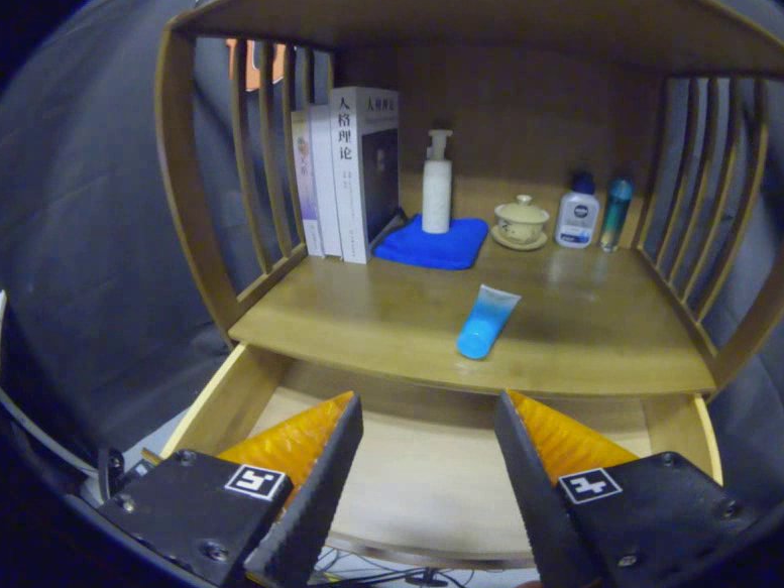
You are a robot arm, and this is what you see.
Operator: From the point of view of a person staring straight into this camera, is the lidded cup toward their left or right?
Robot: left
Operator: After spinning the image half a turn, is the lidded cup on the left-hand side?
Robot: yes
